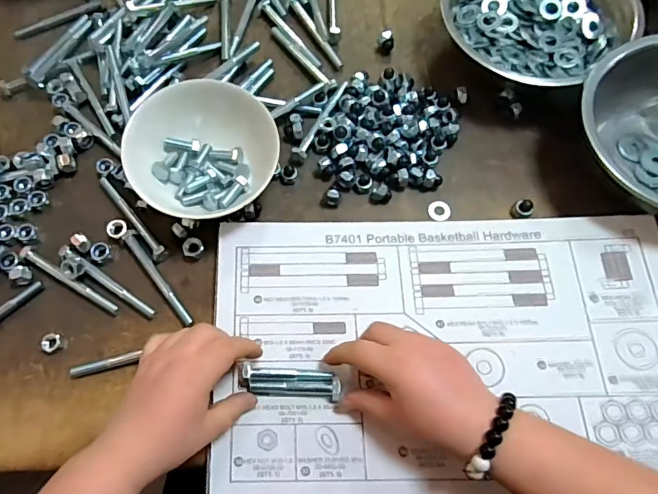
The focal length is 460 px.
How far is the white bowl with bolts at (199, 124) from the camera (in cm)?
42.7
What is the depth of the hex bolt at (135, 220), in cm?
43.7
